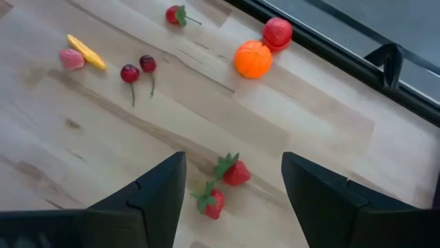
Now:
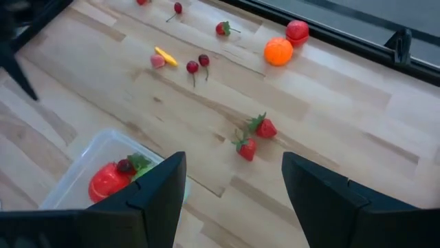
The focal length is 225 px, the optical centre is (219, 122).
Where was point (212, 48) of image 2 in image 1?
[159, 44]
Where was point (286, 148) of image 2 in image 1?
[261, 196]
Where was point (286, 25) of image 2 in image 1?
[264, 21]
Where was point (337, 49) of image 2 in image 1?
[320, 61]
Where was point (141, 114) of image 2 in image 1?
[46, 149]
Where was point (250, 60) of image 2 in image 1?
[214, 67]
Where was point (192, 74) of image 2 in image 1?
[130, 85]
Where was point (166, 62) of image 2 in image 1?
[86, 62]
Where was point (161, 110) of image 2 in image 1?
[81, 142]
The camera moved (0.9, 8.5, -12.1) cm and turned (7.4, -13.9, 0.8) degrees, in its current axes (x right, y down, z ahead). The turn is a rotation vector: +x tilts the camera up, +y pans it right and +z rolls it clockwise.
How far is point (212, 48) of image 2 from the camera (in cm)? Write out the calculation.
Match in image 1: (159, 44)
Lens distortion: small
With the camera's turn undone = (159, 44) rotated by (-7.4, 13.9, -0.8) degrees = (215, 78)
Shift in y = 78 - 48 = 30 px
Pixels from centre = 78 - 122 = -44 px
Depth = (focal length * move down - pixels from centre * move ahead) / shift = (225 * 8.5 - (-44) * (-12.1)) / 30 = (1912.5 - 532.4) / 30 = 1380.1 / 30 = 46.0 cm
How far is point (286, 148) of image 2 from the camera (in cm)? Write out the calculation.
Match in image 1: (261, 196)
Lens distortion: small
With the camera's turn undone = (261, 196) rotated by (-7.4, 13.9, -0.8) degrees = (327, 237)
Shift in y = 237 - 148 = 89 px
Pixels from centre = 237 - 122 = 115 px
Depth = (focal length * move down - pixels from centre * move ahead) / shift = (225 * 8.5 - 115 * (-12.1)) / 89 = (1912.5 - (-1391.5)) / 89 = 3304 / 89 = 37.1 cm
